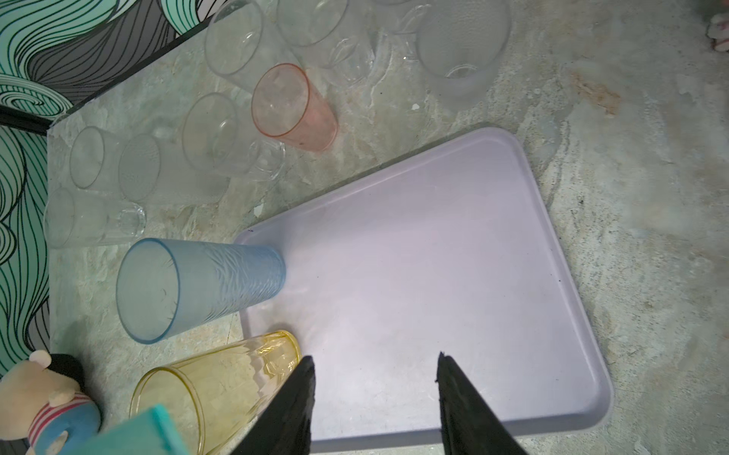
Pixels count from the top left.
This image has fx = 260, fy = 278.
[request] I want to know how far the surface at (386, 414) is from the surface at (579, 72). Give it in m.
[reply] About 0.382 metres.
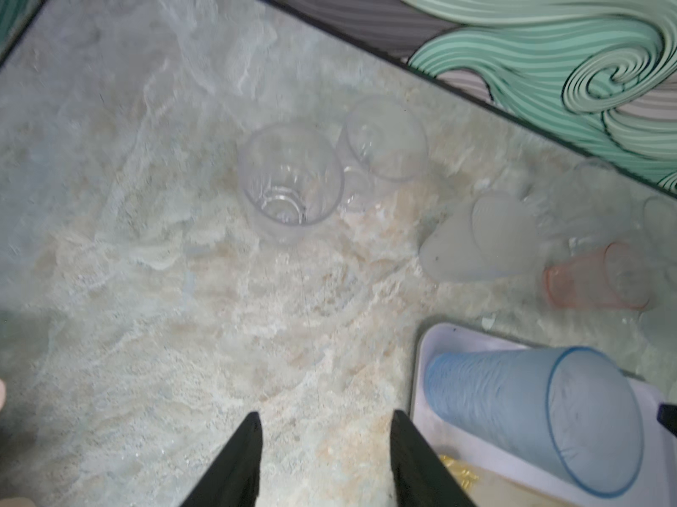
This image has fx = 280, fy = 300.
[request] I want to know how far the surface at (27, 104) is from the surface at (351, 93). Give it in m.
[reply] About 0.340 metres.
